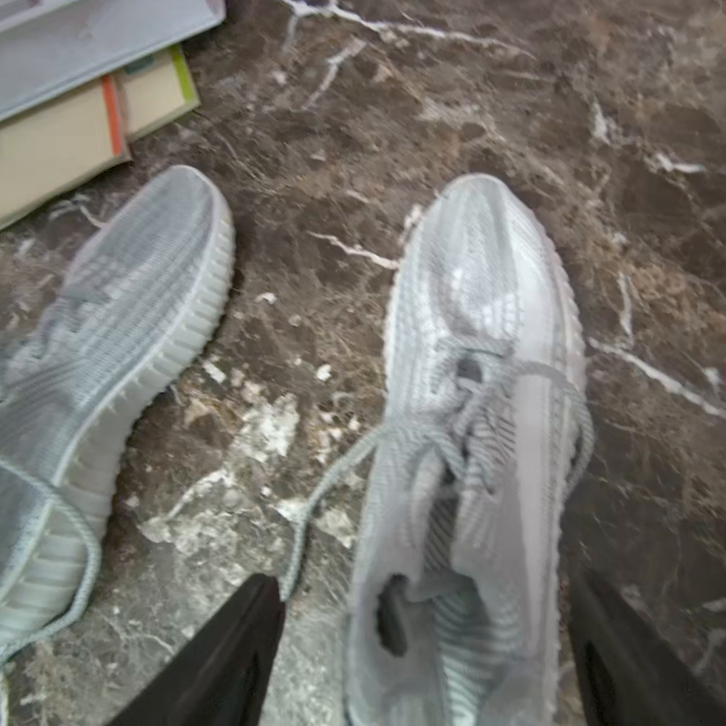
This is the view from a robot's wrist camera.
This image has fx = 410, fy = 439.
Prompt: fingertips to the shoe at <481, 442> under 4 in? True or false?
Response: true

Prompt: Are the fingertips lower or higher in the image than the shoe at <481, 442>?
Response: lower

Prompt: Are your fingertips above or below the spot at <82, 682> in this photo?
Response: above

